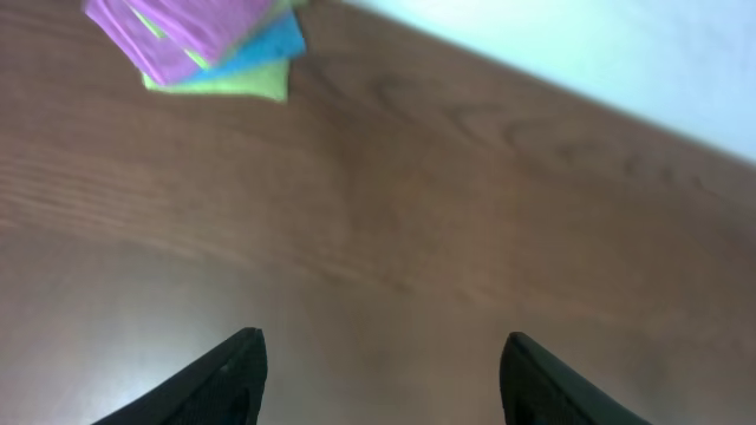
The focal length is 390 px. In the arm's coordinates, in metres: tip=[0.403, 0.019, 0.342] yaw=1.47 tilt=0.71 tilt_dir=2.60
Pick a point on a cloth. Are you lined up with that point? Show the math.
Cloth: pixel (261, 82)
Spot straight below the gripper: (268, 294)
Error right in the picture ≈ -0.025 m
Error up in the picture ≈ 0.235 m
Picture right, in the arm's axes = (cos(yaw), sin(yaw)) = (cos(1.47), sin(1.47)) = (0.101, 0.995)
Picture up, in the arm's axes = (-sin(yaw), cos(yaw)) = (-0.995, 0.101)
Move = error right × picture right + error up × picture up = -0.025 × (0.101, 0.995) + 0.235 × (-0.995, 0.101) = (-0.236, -0.001) m
Goal = tip + move = (0.403, 0.019) + (-0.236, -0.001) = (0.167, 0.018) m
Distance to move = √((-0.236)² + (-0.001)²) = 0.236 m
Lined up (within 0.02 m)? 0.236 ≥ 0.02, so no
